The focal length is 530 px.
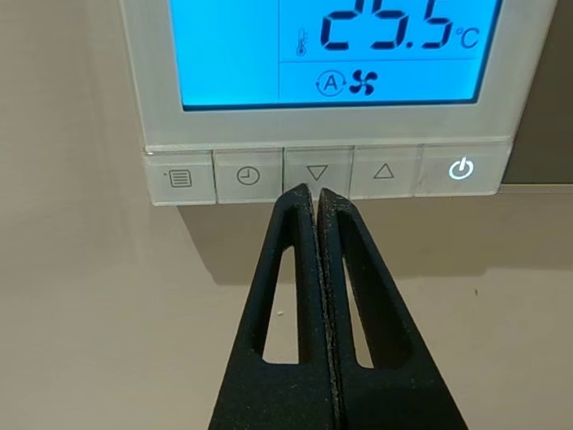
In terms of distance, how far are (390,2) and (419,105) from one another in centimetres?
2.4

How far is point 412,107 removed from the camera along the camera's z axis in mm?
118

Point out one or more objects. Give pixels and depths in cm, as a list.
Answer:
- down-arrow button [317,171]: 12.6 cm

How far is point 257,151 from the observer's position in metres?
0.12

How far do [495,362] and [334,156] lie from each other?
12.7cm

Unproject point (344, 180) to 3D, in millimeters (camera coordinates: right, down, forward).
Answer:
(14, -8, 128)

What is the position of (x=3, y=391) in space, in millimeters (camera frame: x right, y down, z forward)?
(-108, 67, 197)

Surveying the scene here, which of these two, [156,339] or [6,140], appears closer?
[6,140]

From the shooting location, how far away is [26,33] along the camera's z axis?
12.0 centimetres

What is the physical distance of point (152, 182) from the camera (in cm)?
12.4

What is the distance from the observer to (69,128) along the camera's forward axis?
0.14 meters

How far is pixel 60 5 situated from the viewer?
0.383 feet

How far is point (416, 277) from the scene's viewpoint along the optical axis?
174 mm

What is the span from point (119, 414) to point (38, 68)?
14.4 cm

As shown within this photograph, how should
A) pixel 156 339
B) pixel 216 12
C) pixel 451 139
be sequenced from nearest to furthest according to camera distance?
1. pixel 216 12
2. pixel 451 139
3. pixel 156 339

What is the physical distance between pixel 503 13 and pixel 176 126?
2.82 inches

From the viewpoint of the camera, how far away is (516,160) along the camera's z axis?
129mm

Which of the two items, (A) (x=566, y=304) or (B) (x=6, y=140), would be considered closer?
(B) (x=6, y=140)
